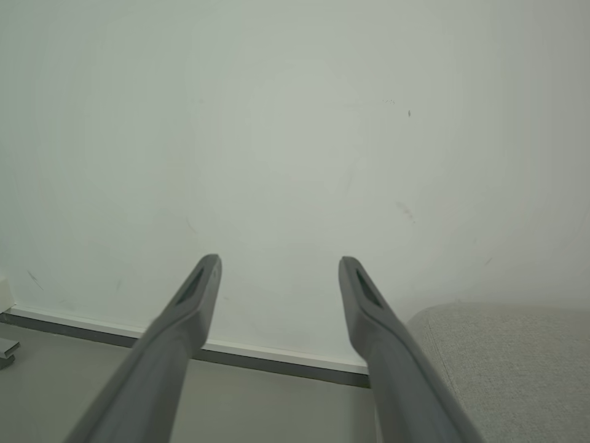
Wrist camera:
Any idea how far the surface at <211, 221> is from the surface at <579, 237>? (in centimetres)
68.6 centimetres
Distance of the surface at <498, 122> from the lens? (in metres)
0.491 metres
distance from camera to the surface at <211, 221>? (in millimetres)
622 millimetres
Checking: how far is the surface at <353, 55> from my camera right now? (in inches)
19.5 inches
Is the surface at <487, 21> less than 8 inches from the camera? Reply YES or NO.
NO
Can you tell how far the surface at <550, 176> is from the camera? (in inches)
19.8 inches
